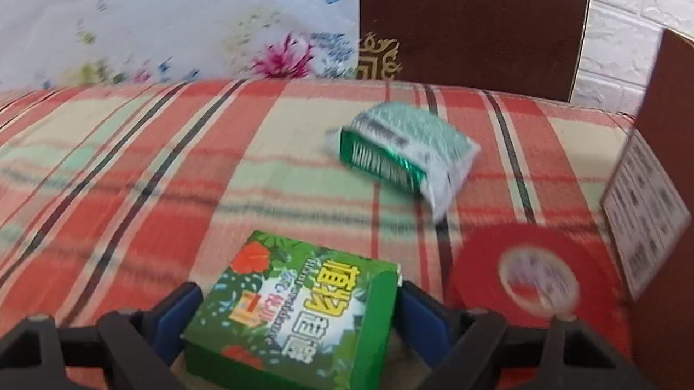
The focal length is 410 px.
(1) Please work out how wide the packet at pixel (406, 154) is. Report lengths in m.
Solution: 0.065 meters
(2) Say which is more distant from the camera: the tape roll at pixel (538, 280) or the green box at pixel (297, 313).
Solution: the tape roll
